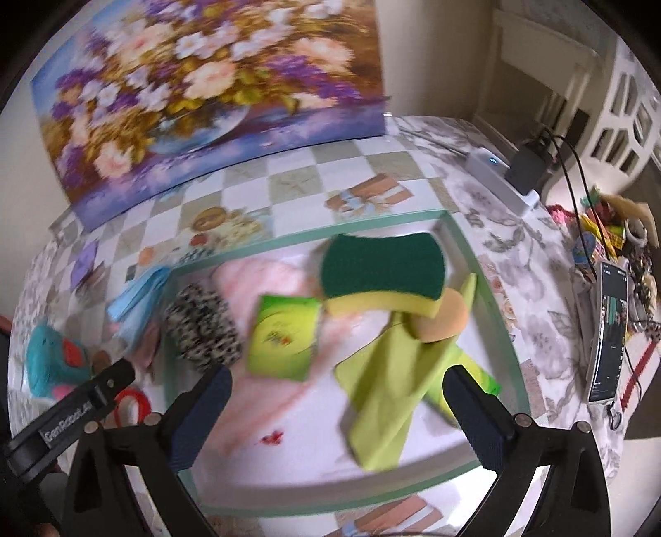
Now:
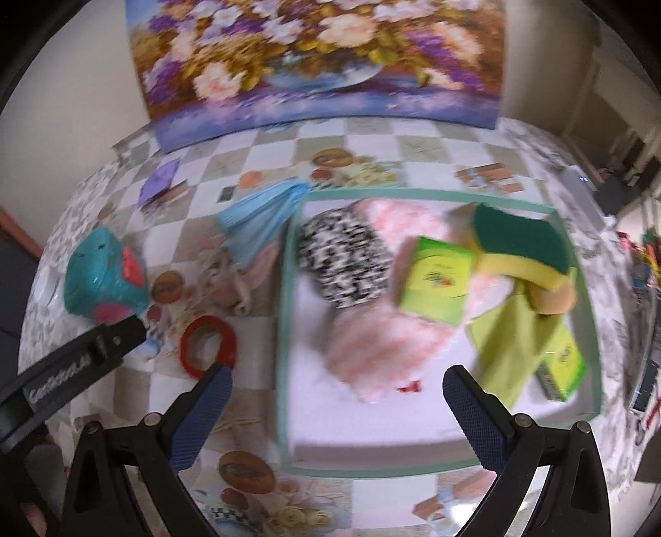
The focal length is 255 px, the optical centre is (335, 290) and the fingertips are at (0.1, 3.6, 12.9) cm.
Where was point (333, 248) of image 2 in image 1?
[181, 329]
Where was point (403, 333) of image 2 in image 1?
[253, 393]
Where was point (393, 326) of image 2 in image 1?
[243, 388]
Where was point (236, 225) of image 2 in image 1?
[121, 316]
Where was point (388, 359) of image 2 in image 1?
[242, 419]
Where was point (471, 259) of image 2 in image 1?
[319, 306]
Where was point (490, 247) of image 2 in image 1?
[335, 290]
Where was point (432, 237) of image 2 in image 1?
[278, 292]
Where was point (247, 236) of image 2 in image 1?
[131, 323]
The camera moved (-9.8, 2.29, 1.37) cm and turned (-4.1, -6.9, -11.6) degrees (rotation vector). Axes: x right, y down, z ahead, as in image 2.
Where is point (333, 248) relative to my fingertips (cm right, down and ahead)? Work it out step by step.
Same point in image 1: (181, 329)
Lens distortion: too large to triangulate
Depth by eye ≈ 17.0 cm
Right of the camera = (x - centre x) * depth / focal length = (333 - 335) * 17.0 / 255 = -0.1 cm
Down from the camera = (y - centre y) * depth / focal length = (248 - 290) * 17.0 / 255 = -2.8 cm
From the fingertips = (right, down, depth) - fingertips = (-0.1, -2.8, 17.0) - (0.1, 3.6, 12.9) = (-0.2, -6.4, 4.1) cm
Between the fingers? no
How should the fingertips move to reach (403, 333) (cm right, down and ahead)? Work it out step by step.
Same point in image 1: (253, 393)
Lens distortion: too large to triangulate
Depth by eye ≈ 16.7 cm
Right of the camera ≈ 4.6 cm
Down from the camera ≈ 2.9 cm
From the fingertips = (right, down, depth) - fingertips = (4.6, 2.9, 16.7) - (0.1, 3.6, 12.9) = (4.5, -0.7, 3.8) cm
Between the fingers? no
